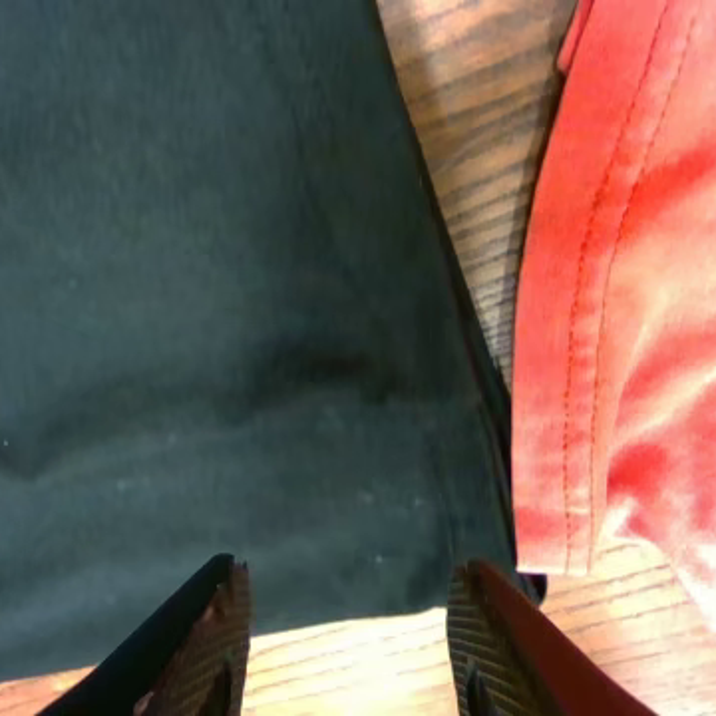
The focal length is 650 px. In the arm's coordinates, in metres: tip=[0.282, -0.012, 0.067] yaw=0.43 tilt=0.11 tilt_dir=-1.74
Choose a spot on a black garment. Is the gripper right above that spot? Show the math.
Black garment: at (102, 358)
Going straight down, the gripper lands at: (366, 349)
Error right in the picture ≈ -0.069 m
Error up in the picture ≈ -0.007 m
Picture right, in the arm's axes = (cos(yaw), sin(yaw)) = (cos(0.43), sin(0.43)) = (0.909, 0.417)
Picture up, in the arm's axes = (-sin(yaw), cos(yaw)) = (-0.417, 0.909)
Move = error right * picture right + error up * picture up = -0.069 * (0.909, 0.417) + (-0.007) * (-0.417, 0.909) = (-0.060, -0.035) m
New position = tip + move = (0.282, -0.012) + (-0.060, -0.035) = (0.222, -0.047) m
Length of the move = sqrt((-0.060)^2 + (-0.035)^2) = 0.069 m
Lined up (within 0.02 m)? 0.069 >= 0.02, so no
